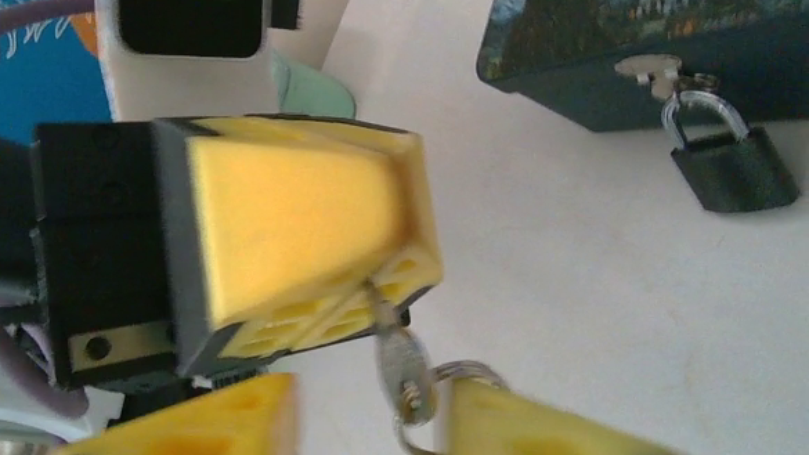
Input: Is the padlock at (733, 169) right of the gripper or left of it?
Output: right
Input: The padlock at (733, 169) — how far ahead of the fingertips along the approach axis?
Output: 10.4 cm
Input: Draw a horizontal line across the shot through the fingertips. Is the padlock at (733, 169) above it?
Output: yes
